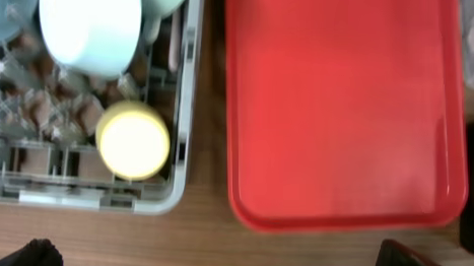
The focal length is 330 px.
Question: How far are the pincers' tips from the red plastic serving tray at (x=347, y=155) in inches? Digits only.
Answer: 13.6

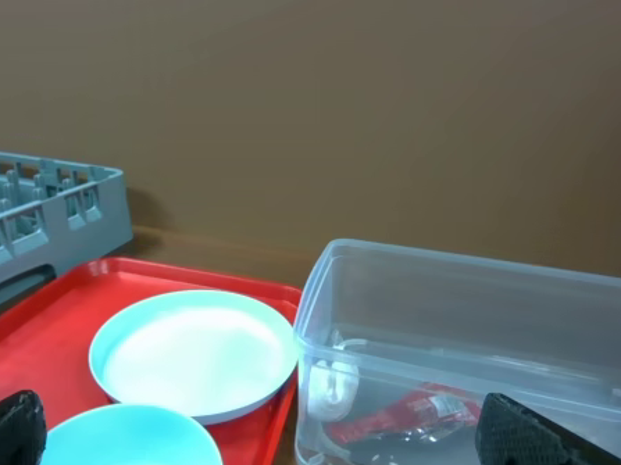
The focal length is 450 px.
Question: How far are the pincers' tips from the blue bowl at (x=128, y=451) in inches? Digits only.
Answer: 9.4

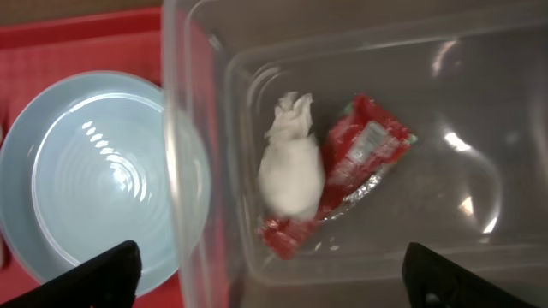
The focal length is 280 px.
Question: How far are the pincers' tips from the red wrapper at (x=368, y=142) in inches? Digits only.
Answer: 5.5

